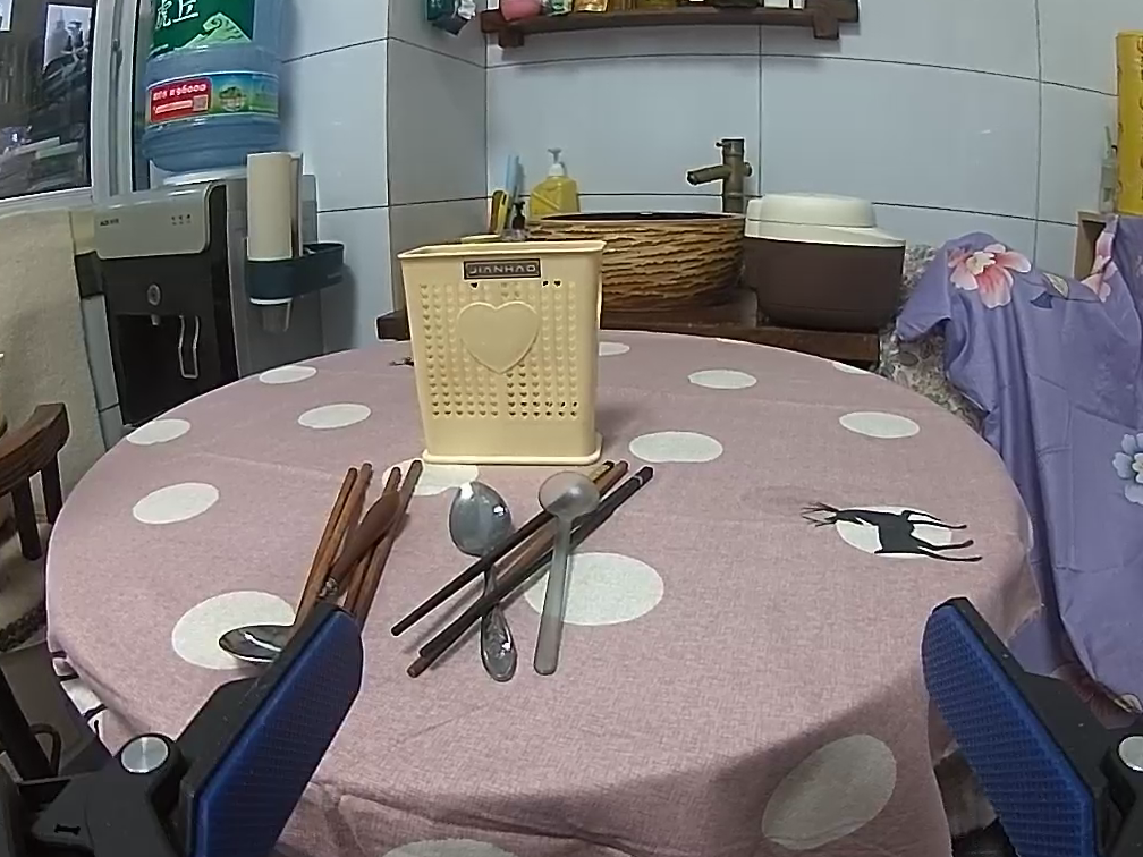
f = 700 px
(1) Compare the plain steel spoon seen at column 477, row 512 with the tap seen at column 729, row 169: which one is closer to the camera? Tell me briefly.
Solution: The nearer one is the plain steel spoon.
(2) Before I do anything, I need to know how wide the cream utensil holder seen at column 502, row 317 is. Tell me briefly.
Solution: 132 mm or so.
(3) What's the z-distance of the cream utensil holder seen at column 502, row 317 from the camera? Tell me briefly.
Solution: 468 mm.
